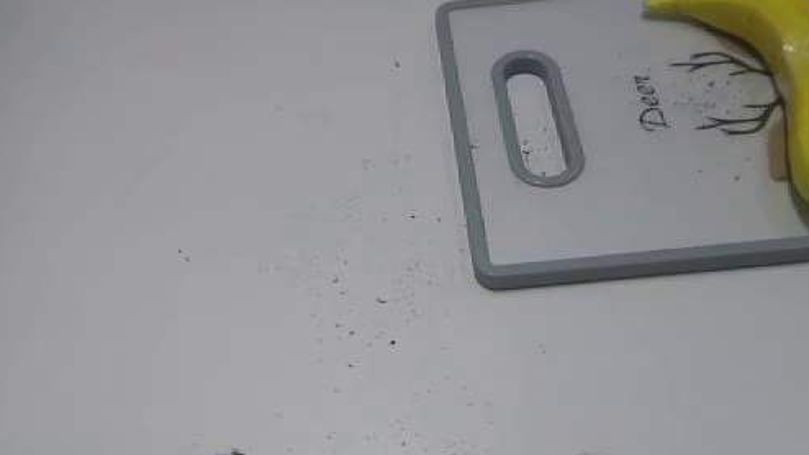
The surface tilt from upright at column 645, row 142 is 89 degrees.
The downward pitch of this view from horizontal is 50 degrees.
